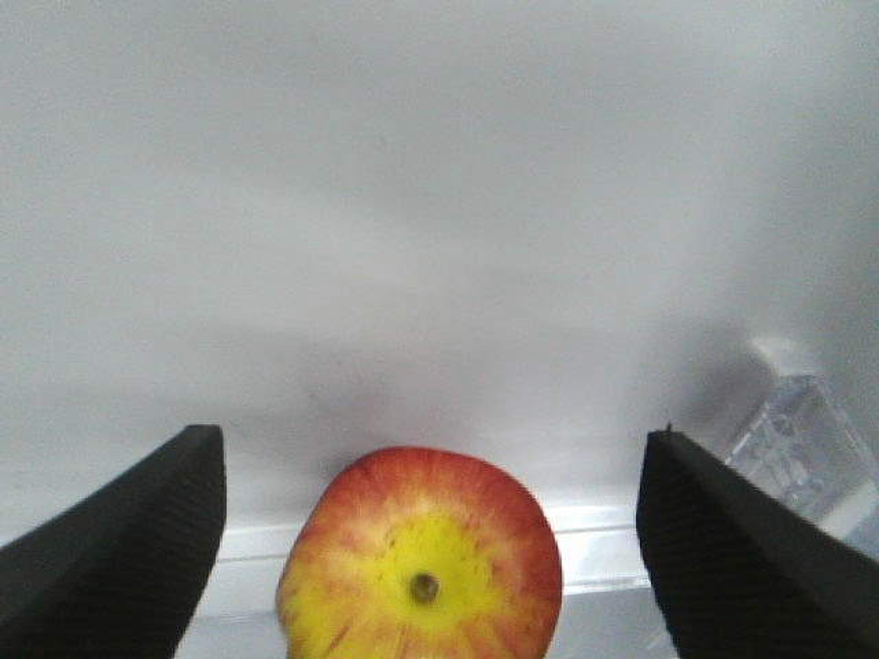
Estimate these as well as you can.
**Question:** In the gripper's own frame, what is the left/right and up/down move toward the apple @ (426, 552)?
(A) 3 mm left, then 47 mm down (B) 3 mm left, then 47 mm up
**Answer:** A

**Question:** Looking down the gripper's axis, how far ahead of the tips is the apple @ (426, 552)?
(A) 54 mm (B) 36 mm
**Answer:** B

